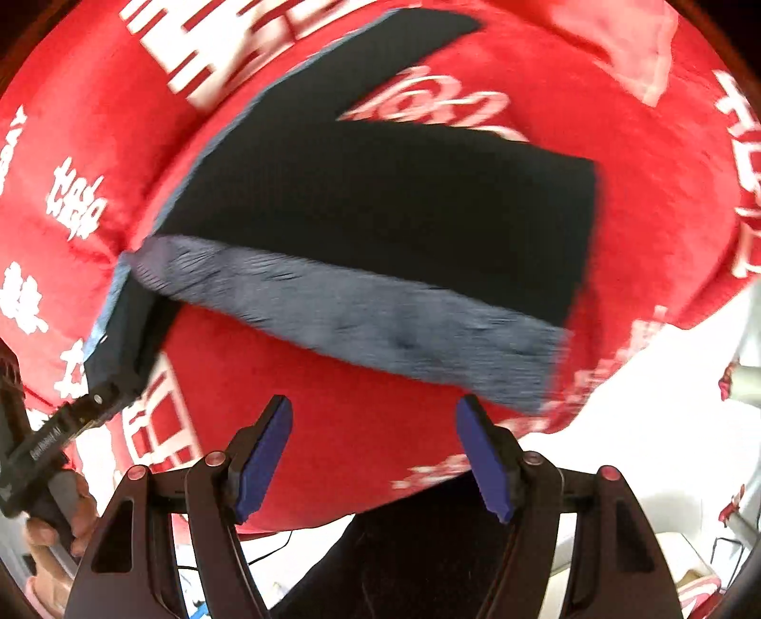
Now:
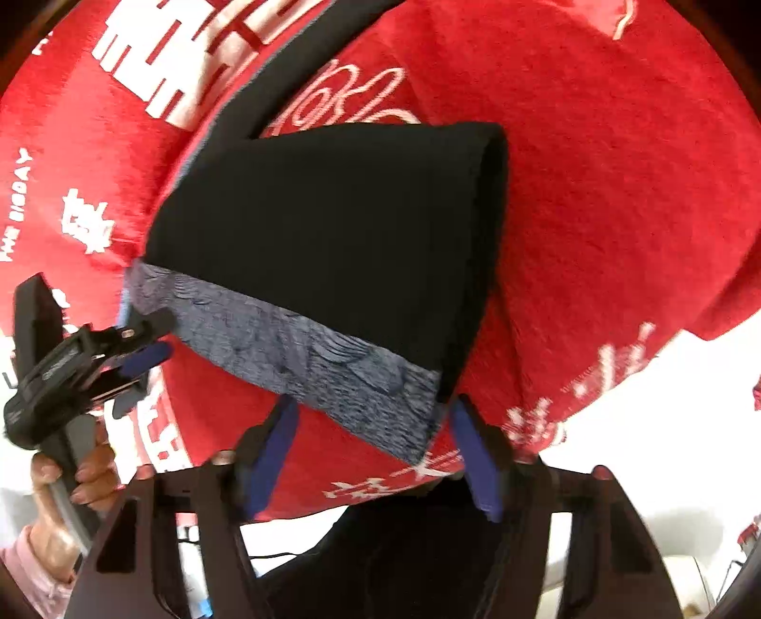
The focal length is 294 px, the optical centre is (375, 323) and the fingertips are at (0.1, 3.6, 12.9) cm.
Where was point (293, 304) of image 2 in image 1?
[423, 278]
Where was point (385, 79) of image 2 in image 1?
[489, 99]
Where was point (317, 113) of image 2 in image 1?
[413, 112]
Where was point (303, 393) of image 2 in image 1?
[428, 367]
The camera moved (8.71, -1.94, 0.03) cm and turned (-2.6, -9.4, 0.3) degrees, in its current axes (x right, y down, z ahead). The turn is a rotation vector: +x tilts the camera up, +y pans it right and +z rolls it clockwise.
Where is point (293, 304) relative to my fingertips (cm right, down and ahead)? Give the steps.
In image 1: (423, 278)
Lens distortion: small
Without the rotation = (423, 278) rotated by (2.6, 9.4, -0.3) degrees = (475, 262)
Parallax in x = 475 - 293 = 182 px
Pixels from centre = 475 - 375 = 100 px
Depth = (focal length · move right - pixels from centre · move ahead) / parallax = (294 · 8.71 - 100 · 0.03) / 182 = (2560.74 - 3) / 182 = 2557.74 / 182 = 14.1 cm
Right of the camera = (x - centre x) · depth / focal length = (293 - 375) · 14.1 / 294 = -3.9 cm
Down from the camera = (y - centre y) · depth / focal length = (304 - 323) · 14.1 / 294 = -0.9 cm
From the fingertips = (right, down, depth) - fingertips = (-3.9, -0.9, 14.1) - (0.1, 3.6, 12.9) = (-4.0, -4.5, 1.2) cm
If I closed now, would that point be between the fingertips? no
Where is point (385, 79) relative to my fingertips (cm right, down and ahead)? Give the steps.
In image 1: (489, 99)
Lens distortion: too large to triangulate
Depth by eye ≈ 11.9 cm
Right of the camera ≈ 0.6 cm
Down from the camera ≈ -13.2 cm
From the fingertips = (right, down, depth) - fingertips = (0.6, -13.2, 11.9) - (0.1, 3.6, 12.9) = (0.5, -16.8, -1.0) cm
If I closed now, would that point be between the fingertips? no
